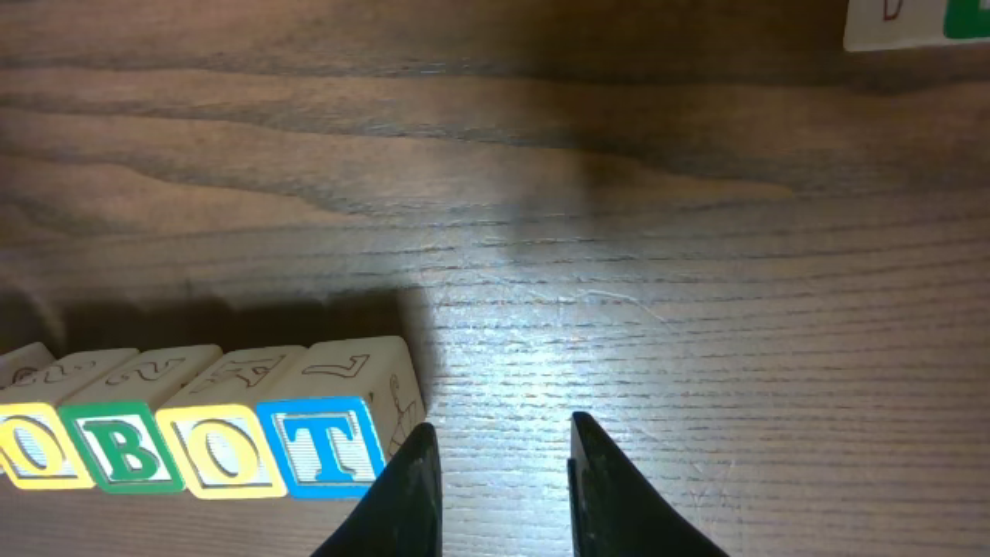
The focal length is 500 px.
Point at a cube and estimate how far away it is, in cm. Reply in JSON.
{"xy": [208, 423], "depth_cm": 12.6}
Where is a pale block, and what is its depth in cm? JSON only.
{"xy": [28, 358], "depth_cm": 15.7}
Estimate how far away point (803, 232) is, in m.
0.115
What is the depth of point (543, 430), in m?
0.146
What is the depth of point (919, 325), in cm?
11.9
